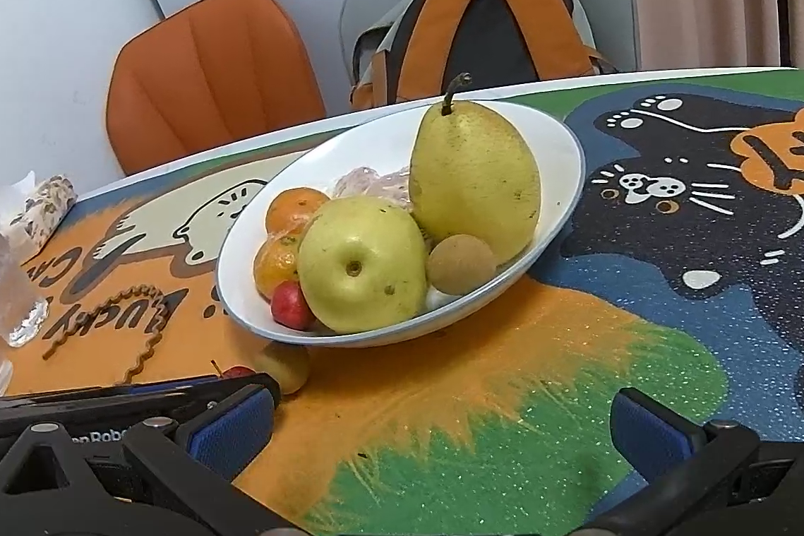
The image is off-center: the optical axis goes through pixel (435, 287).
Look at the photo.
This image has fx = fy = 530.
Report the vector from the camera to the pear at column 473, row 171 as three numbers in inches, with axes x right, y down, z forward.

[0.5, -1.4, 8.3]

